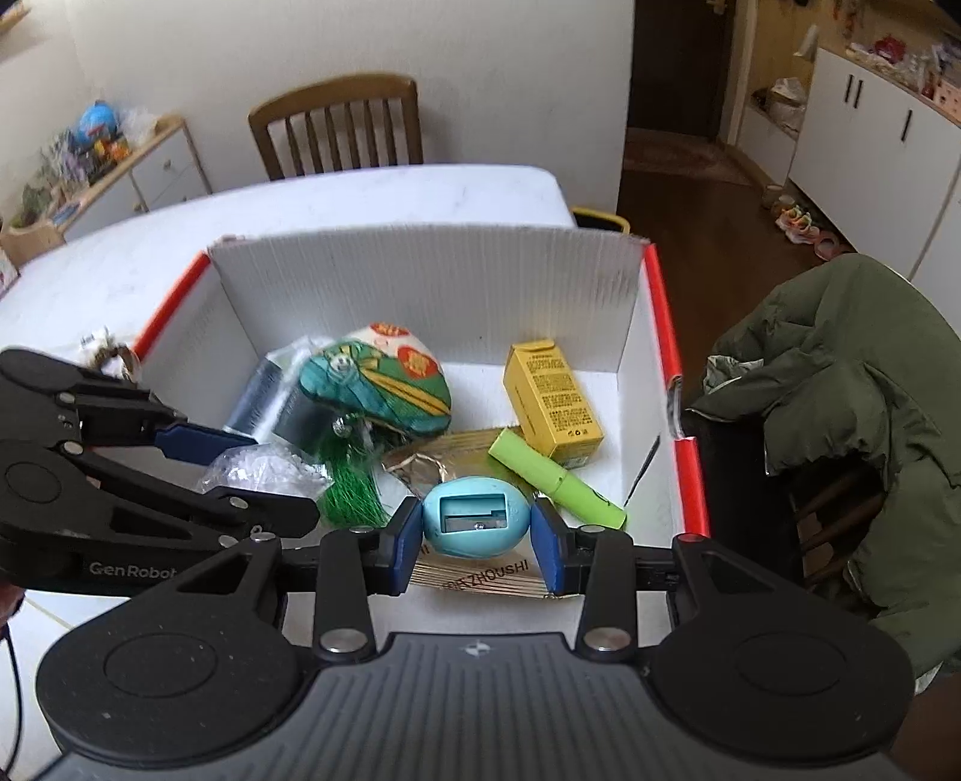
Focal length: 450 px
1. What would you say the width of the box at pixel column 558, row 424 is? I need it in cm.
4.0 cm
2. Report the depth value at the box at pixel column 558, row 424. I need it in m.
0.238 m
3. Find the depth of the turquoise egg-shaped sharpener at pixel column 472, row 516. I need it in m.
0.143 m
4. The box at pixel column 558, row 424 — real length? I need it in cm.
8.0 cm
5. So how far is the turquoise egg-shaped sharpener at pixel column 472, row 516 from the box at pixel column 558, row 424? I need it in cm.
10.8 cm
